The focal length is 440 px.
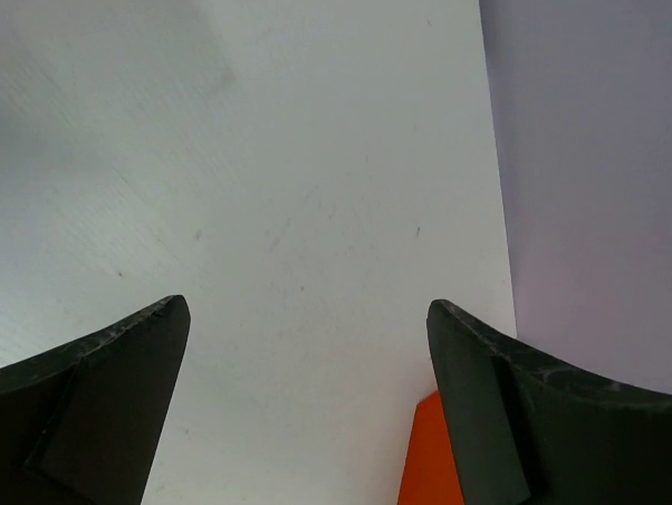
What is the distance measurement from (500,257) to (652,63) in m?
0.33

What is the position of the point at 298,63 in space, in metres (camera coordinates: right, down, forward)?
(-0.025, -0.127, 0.294)

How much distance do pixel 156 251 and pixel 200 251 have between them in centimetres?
3.0

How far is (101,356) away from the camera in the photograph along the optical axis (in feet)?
0.30

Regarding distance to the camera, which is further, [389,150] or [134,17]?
[389,150]

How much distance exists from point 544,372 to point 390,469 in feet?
1.93

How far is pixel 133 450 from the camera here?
106mm

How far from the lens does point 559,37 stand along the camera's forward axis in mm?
422

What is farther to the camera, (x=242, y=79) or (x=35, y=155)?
(x=242, y=79)

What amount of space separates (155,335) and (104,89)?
15.3 cm

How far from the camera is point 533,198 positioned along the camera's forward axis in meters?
0.59

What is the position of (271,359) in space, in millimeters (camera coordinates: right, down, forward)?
(-53, 88, 361)

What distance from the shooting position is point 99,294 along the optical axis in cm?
24.1

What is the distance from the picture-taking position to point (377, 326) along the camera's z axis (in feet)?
1.54

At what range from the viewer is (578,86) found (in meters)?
0.45

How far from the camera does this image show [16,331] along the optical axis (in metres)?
0.21

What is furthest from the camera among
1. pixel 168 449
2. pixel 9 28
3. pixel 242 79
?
pixel 168 449

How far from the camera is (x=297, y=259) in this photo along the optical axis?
0.35m

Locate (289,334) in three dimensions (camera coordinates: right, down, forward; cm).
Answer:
(-3.9, 6.9, 36.8)

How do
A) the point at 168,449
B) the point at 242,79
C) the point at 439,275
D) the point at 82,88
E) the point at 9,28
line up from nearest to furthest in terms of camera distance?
the point at 9,28 < the point at 82,88 < the point at 242,79 < the point at 168,449 < the point at 439,275

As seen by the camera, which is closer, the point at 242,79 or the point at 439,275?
the point at 242,79

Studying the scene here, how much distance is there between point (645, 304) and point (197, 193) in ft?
2.02

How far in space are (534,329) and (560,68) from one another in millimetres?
516
